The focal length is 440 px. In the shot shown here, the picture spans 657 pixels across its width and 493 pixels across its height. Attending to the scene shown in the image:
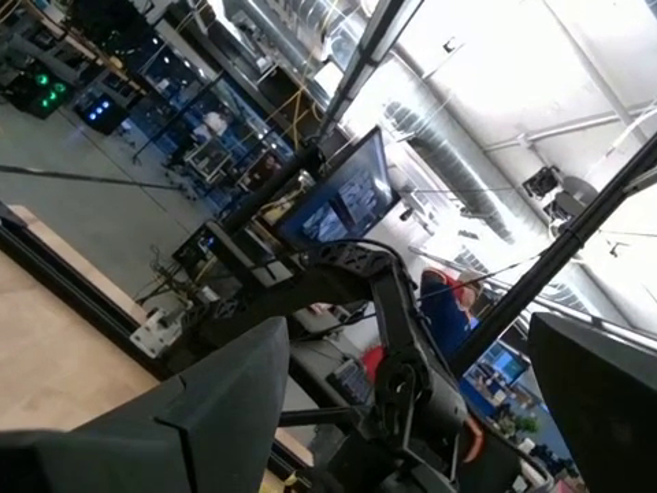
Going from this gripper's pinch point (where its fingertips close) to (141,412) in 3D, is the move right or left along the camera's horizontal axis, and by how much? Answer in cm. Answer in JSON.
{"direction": "left", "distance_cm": 4.5}

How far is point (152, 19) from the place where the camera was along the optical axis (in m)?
4.96

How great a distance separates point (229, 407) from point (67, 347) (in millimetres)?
641

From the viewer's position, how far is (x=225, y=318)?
0.70 meters

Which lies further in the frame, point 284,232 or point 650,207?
point 650,207

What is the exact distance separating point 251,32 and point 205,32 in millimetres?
502

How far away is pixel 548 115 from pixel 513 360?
2.52 meters

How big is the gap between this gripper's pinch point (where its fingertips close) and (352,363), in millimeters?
1476

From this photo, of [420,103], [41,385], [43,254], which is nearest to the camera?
[41,385]

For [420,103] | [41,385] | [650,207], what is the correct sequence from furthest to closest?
1. [420,103]
2. [650,207]
3. [41,385]

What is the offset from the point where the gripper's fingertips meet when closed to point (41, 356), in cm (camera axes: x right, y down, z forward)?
(-36.3, 11.3, 44.9)

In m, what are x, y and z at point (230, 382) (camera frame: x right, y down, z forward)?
(-0.016, 0.022, 0.073)

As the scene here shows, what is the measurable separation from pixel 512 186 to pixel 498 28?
1766mm

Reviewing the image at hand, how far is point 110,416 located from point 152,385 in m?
0.70

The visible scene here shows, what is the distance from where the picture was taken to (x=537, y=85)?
10.242 ft

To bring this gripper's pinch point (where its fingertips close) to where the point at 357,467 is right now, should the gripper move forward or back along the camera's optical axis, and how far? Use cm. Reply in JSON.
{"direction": "forward", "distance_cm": 23.1}

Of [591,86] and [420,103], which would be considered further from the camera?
[420,103]

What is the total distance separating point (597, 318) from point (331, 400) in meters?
3.78

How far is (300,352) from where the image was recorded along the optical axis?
1262mm

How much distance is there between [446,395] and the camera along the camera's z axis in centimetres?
35.1

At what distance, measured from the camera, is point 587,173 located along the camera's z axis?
133.27 inches

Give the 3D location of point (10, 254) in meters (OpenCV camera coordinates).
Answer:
(-0.461, 0.011, 0.679)

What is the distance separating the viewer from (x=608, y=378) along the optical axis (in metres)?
0.07

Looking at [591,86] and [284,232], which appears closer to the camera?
[284,232]

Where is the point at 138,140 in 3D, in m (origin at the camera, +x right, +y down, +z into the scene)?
(-2.145, -1.208, 5.234)

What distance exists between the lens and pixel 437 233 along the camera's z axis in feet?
15.90

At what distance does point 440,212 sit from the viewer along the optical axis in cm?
482.1
